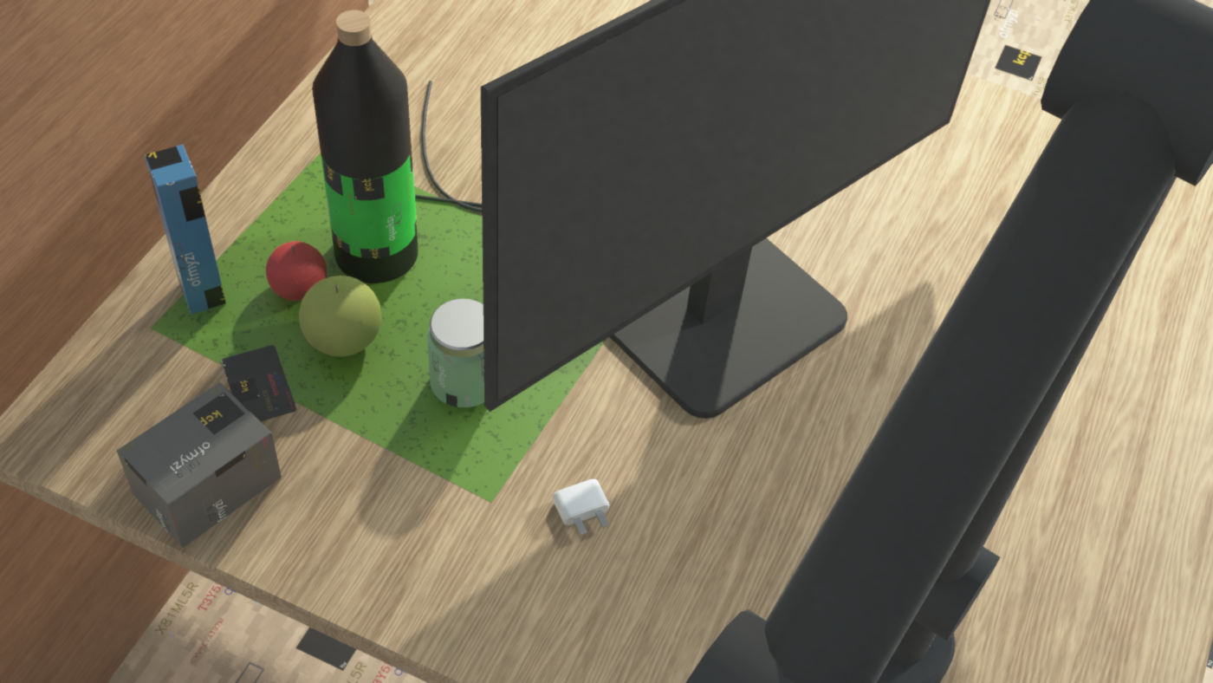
3D distance between the box at pixel column 200, row 464 and the bottle at pixel column 366, row 155 (m): 0.32
the box at pixel column 200, row 464 distance to camera (m): 1.27
viewer distance to the plug at pixel column 581, row 504 (m): 1.34
depth at the bottle at pixel column 366, row 155 (m): 1.36
the spot at column 764, row 327 camera range (m): 1.49
point-to-point distance the plug at pixel column 581, row 504–the spot at column 419, row 259 (m): 0.35
3D distance between the spot at column 394, row 277 and the spot at column 361, row 301 (m): 0.11
